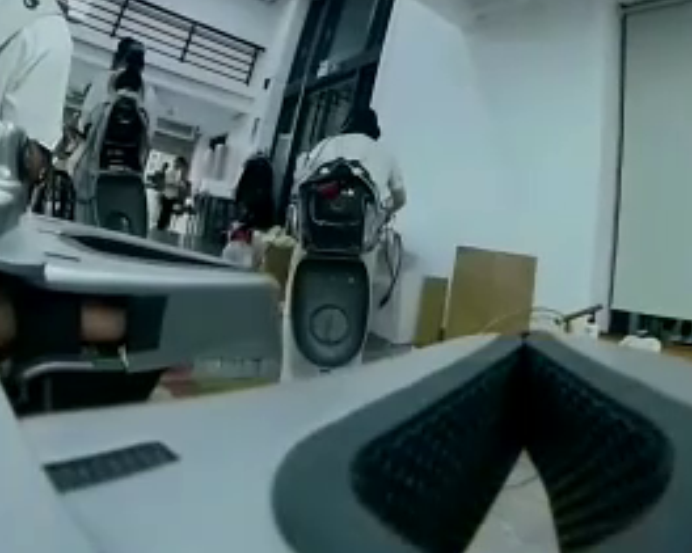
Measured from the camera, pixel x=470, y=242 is 2.4 m away.
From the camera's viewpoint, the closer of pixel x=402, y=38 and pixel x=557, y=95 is pixel x=557, y=95.
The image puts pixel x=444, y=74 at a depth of 2.7 m.
